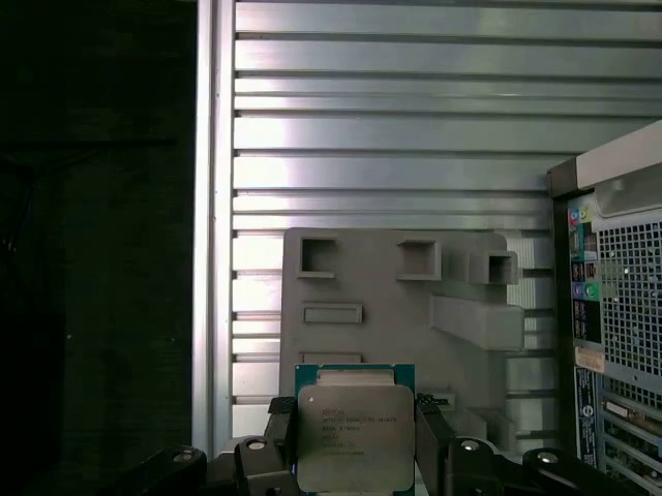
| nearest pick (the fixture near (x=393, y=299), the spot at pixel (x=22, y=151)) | the fixture near (x=393, y=299) |
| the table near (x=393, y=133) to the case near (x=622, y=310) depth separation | 8.3 centimetres |
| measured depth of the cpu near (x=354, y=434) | 14.7 centimetres |
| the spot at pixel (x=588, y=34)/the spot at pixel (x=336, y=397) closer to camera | the spot at pixel (x=336, y=397) |
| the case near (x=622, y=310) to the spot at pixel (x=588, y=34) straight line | 29.2 centimetres |
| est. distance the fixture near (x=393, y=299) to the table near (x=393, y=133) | 16.4 centimetres |
